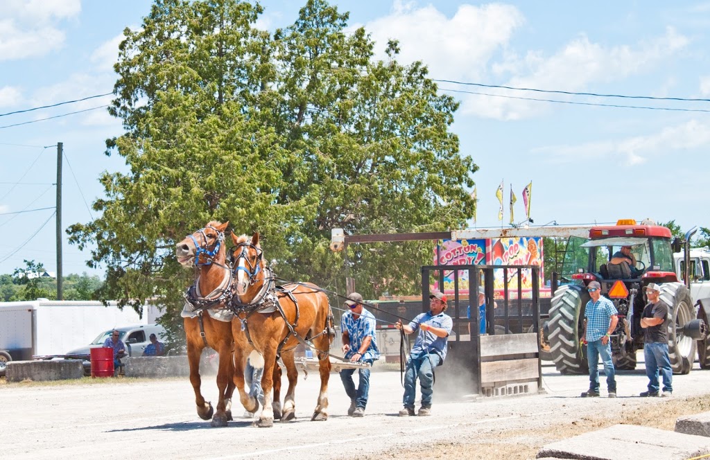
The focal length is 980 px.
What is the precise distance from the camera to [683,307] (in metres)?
21.1

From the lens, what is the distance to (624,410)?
45.2ft

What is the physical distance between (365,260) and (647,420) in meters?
23.4

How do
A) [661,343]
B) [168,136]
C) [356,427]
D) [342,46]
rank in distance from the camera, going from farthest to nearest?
[342,46]
[168,136]
[661,343]
[356,427]

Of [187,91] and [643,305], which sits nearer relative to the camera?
[643,305]

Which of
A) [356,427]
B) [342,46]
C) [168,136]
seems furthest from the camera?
[342,46]

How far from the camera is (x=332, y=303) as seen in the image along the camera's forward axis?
99.8 ft

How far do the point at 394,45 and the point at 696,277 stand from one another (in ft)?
54.1

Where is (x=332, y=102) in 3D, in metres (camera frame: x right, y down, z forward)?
(-0.80, -4.56, 34.81)

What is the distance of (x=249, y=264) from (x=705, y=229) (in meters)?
72.6

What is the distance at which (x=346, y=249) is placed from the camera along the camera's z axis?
25031 mm

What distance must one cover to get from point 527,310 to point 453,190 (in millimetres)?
12403

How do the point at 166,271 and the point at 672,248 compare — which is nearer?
the point at 672,248

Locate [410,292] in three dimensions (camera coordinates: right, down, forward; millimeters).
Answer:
(2090, 2353, 37062)

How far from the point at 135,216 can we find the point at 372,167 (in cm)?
1092

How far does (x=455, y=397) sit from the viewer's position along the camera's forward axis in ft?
52.3

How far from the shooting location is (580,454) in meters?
8.58

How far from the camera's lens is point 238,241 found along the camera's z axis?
515 inches

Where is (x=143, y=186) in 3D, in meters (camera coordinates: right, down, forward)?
(-5.84, -1.19, 26.95)

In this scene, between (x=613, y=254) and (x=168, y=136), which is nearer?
(x=613, y=254)

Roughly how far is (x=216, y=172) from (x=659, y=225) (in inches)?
478

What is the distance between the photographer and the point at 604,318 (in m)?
16.1

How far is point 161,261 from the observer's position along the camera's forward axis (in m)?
30.3
